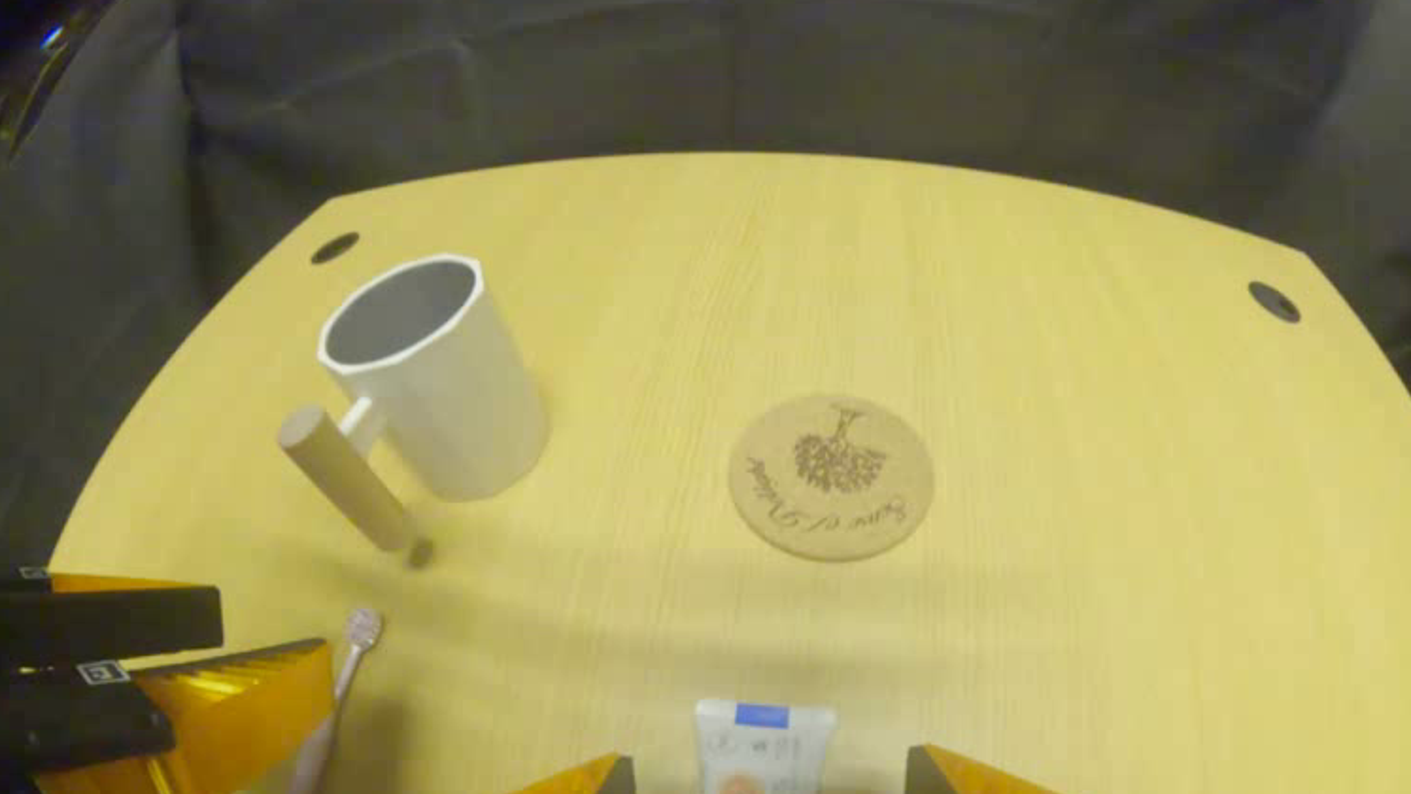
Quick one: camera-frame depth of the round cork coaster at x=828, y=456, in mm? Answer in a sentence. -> The range from the camera to the round cork coaster at x=828, y=456 is 286mm.
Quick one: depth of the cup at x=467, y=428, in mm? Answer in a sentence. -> The range from the camera to the cup at x=467, y=428 is 231mm.
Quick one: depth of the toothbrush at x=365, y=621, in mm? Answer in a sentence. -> The range from the camera to the toothbrush at x=365, y=621 is 225mm.
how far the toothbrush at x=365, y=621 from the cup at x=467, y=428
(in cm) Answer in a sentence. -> The cup at x=467, y=428 lies at a distance from the toothbrush at x=365, y=621 of about 11.2cm.
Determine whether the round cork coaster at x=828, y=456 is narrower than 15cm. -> yes
